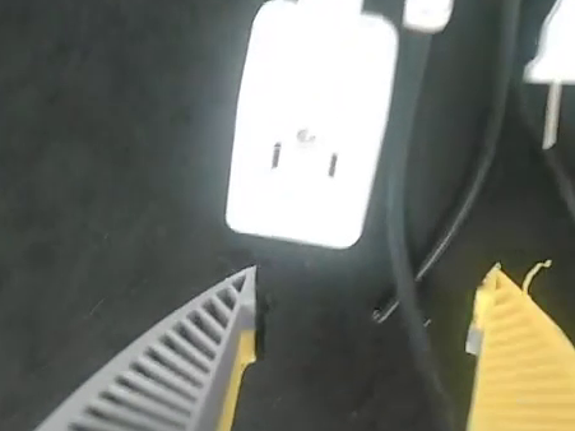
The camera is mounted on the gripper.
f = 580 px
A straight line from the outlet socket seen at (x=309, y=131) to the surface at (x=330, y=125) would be 0.4 cm long.
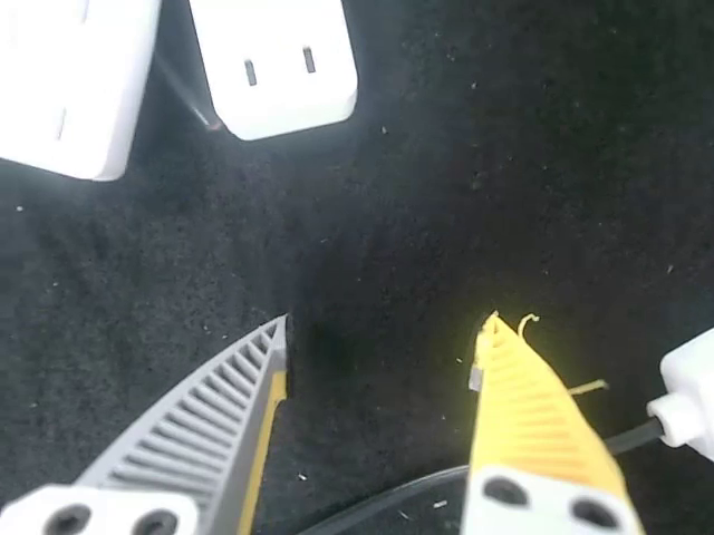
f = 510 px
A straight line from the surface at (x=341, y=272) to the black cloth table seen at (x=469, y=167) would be 4.2 cm long.
